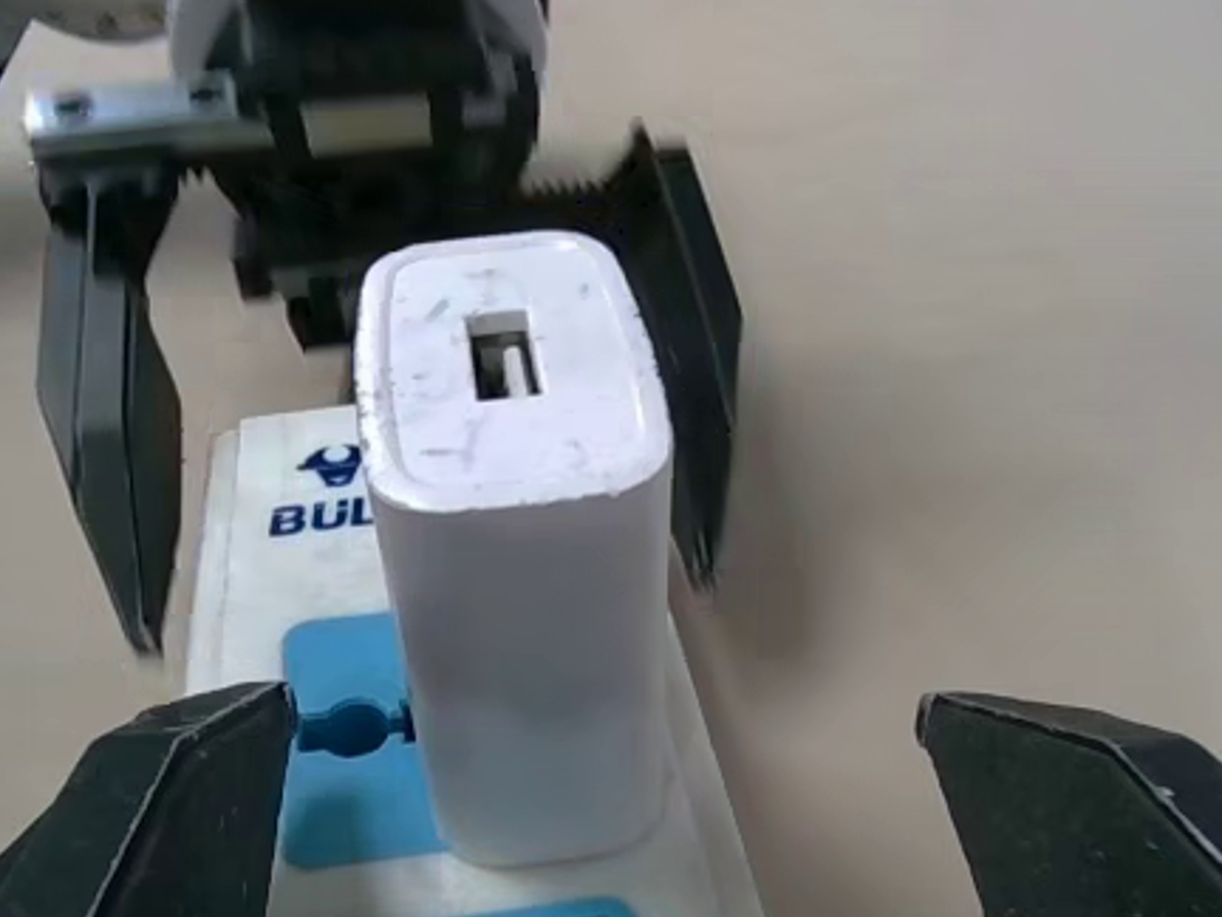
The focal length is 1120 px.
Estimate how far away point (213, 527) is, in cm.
15.2
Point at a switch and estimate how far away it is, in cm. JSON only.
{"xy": [507, 530], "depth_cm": 8.7}
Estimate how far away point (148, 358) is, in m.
0.147
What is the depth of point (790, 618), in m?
0.163
